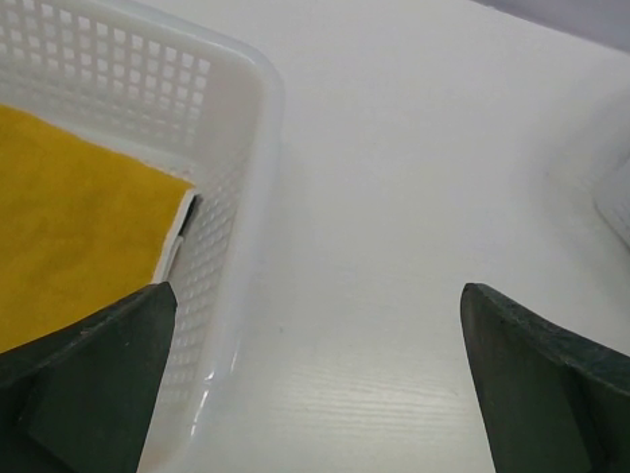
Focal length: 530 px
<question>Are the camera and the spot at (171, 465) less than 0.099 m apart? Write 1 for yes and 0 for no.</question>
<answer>0</answer>
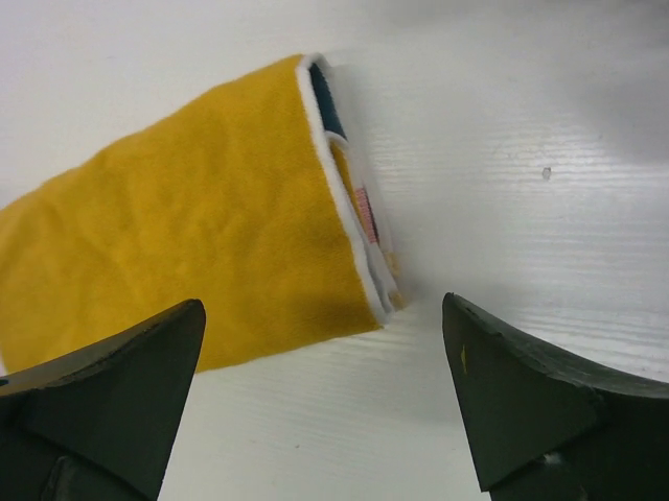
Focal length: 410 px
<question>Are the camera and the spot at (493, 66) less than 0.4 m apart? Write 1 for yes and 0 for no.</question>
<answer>1</answer>
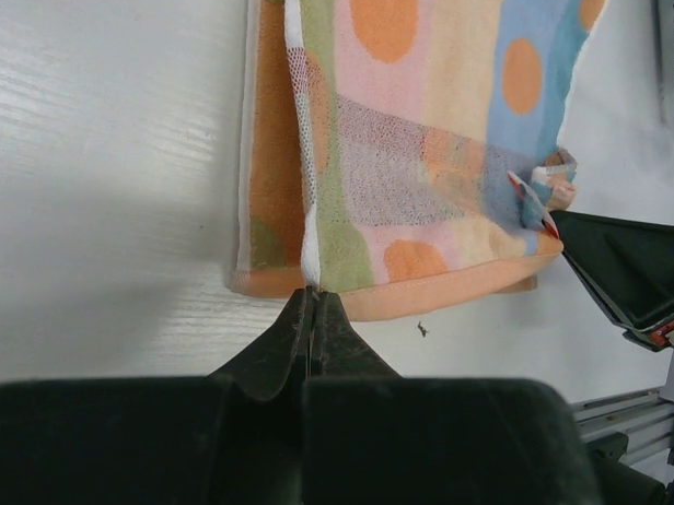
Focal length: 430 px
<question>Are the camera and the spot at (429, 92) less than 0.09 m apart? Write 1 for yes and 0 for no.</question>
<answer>0</answer>
